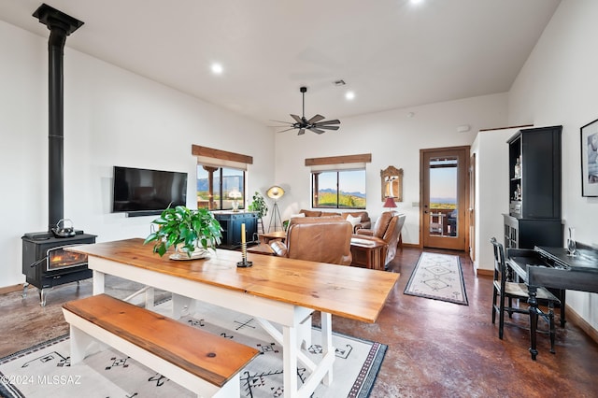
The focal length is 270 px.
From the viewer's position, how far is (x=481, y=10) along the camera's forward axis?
296cm

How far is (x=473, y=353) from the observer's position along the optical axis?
2043mm

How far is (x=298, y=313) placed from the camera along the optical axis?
50.6 inches

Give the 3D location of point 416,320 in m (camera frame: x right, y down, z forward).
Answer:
(1.13, 1.18, 2.59)

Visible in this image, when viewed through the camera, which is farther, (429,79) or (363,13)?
(429,79)

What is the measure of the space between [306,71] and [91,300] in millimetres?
4108

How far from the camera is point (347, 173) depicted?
23.6ft

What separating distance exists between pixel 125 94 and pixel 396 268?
210 inches

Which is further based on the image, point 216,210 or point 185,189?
point 216,210

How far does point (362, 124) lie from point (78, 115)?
567 cm

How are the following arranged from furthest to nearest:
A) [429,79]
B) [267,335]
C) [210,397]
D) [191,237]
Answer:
[429,79] > [267,335] > [191,237] > [210,397]

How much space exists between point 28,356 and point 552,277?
385cm

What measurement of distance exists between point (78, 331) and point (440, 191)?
20.9 ft

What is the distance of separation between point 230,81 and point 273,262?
13.3 feet

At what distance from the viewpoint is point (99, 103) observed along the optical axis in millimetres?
4090

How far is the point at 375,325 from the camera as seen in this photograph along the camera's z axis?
2.48 meters

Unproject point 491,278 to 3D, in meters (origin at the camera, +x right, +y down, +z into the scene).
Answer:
(2.77, 1.15, 3.86)

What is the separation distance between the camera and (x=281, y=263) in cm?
183

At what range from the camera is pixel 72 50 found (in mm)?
3805

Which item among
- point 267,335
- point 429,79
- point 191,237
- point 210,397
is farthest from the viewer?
point 429,79

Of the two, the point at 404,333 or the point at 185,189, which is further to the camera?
the point at 185,189

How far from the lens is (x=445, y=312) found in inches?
109

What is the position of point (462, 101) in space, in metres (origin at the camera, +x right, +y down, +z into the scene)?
(3.49, -2.09, 5.73)
